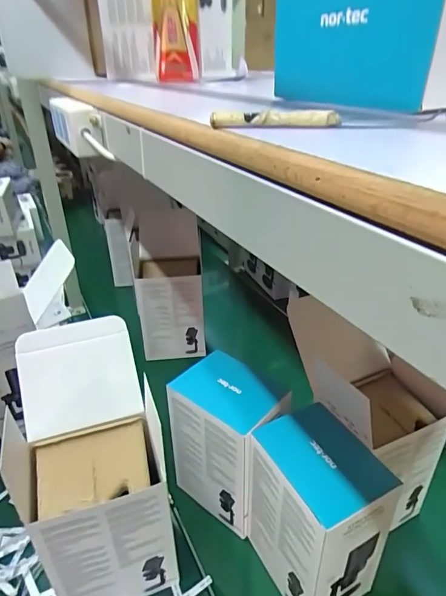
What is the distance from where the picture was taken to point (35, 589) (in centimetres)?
57.4

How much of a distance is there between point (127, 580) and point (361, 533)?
0.989 ft

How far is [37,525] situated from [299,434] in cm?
31.3

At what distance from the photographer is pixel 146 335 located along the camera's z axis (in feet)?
3.282

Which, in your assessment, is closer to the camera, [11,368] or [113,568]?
[113,568]

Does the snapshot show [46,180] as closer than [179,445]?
No

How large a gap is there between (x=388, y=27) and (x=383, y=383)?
479 millimetres

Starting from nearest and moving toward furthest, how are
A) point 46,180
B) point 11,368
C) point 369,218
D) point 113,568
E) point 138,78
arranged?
point 369,218
point 113,568
point 138,78
point 11,368
point 46,180

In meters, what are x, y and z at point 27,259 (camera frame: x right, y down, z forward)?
(-0.581, -0.114, 1.224)

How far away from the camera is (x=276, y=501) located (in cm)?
51.1

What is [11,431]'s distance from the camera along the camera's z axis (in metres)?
0.482

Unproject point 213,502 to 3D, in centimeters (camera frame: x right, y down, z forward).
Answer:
(-1.6, 32.7, 65.9)

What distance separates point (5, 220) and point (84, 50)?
1.847 feet

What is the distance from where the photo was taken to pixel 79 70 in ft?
2.325

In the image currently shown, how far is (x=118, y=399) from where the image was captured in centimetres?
61.1

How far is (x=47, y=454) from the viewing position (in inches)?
20.03

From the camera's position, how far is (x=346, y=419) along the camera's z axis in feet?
1.747

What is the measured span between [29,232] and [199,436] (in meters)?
0.877

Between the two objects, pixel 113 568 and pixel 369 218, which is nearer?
pixel 369 218

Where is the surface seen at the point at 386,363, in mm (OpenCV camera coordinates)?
(254, 101, 641)

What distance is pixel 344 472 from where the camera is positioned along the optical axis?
48.3 cm

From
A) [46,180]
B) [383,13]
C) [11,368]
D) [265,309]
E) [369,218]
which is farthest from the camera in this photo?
[265,309]

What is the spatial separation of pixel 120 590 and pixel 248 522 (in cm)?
19.5
